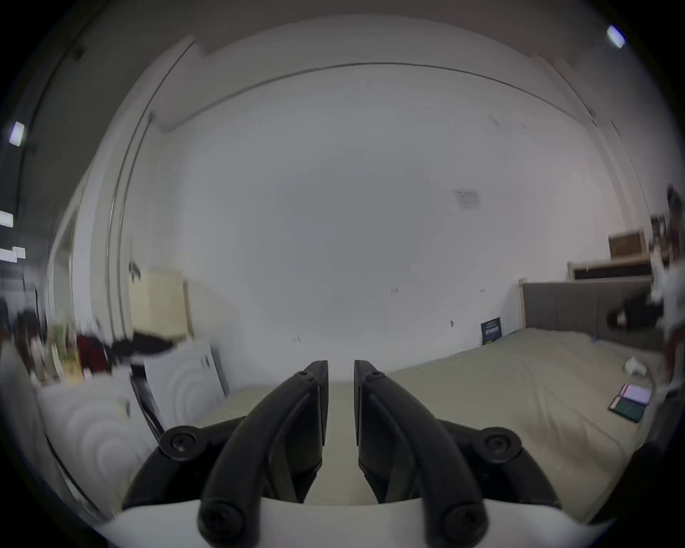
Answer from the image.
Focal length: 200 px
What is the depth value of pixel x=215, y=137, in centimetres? That's 137.0 centimetres.
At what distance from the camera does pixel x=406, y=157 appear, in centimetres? Its depth is about 122.7 centimetres.
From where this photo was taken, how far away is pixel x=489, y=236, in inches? 45.5 inches or so.
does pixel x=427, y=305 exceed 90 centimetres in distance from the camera Yes.
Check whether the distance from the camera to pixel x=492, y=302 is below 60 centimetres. No.
